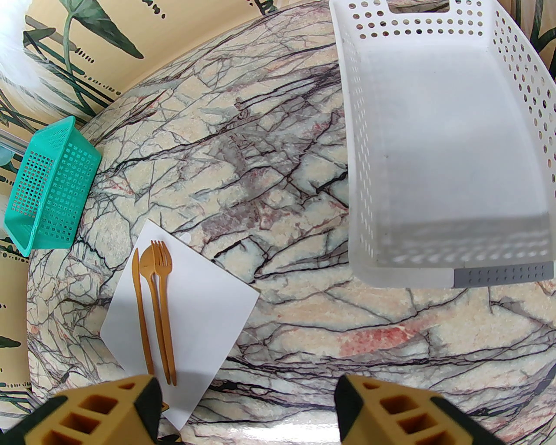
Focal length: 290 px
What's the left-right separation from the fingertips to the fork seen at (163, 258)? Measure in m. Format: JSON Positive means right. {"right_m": -0.106}
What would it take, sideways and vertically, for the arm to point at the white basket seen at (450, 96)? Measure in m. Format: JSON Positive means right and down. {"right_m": 0.204, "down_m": -0.101}
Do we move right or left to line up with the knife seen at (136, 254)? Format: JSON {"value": "left"}
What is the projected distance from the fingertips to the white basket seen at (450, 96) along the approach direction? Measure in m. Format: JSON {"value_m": 0.199}
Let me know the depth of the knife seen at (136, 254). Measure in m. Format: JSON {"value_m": 0.372}
